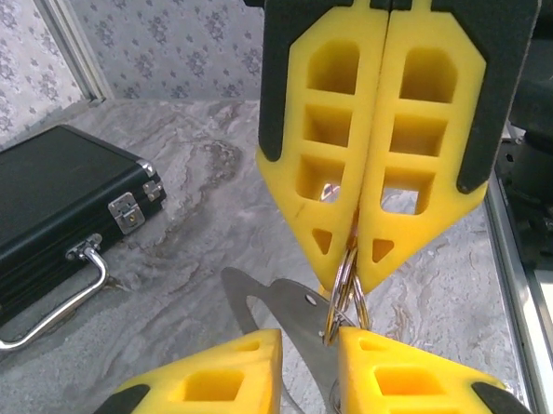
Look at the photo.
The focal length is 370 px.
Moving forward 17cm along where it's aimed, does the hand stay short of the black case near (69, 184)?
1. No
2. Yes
2.
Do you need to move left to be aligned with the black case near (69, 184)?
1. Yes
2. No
1.
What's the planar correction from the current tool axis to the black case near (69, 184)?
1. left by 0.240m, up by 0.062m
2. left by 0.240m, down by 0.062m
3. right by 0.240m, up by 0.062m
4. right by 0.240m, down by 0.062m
2.
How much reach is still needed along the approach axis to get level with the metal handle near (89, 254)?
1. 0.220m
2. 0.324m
1.
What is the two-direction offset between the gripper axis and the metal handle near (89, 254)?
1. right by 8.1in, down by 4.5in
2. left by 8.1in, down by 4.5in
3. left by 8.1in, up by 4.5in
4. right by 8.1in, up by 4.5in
2.
